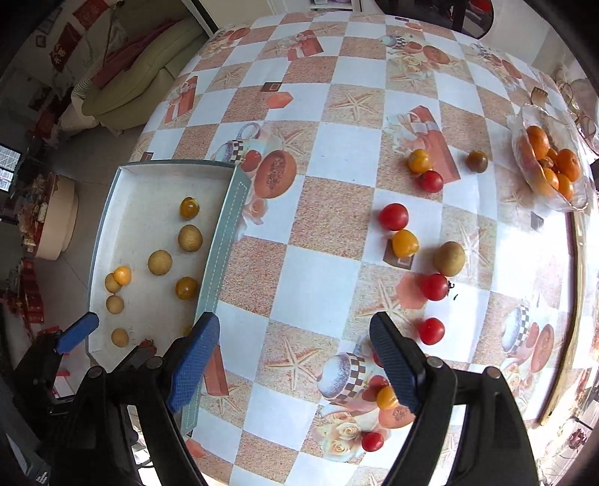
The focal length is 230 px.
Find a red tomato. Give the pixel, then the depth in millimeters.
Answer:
(393, 216), 165 millimeters

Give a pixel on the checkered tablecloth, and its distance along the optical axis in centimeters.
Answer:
(318,292), 18.9 centimeters

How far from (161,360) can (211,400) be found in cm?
17.9

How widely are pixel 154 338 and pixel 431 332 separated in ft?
0.93

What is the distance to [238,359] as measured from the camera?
0.20 meters

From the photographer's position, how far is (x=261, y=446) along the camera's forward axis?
180 mm

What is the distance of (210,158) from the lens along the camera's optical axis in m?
0.24

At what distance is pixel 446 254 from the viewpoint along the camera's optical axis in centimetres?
14.6

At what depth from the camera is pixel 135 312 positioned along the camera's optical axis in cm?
23.4

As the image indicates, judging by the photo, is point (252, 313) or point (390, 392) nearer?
point (390, 392)

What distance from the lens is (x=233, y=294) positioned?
20.9 cm

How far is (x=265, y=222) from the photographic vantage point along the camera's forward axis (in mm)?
210

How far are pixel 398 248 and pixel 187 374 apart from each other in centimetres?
15.9

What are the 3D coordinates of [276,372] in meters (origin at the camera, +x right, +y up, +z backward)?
(-0.016, -0.106, -0.189)

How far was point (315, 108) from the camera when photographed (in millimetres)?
214

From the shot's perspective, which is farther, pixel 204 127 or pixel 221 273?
pixel 204 127

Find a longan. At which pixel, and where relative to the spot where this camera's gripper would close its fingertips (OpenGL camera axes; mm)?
(449, 258), offset (115, 34, -14)

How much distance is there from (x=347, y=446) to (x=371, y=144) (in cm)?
29.3

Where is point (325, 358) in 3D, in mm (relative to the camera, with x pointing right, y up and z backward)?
(26, -87, -180)
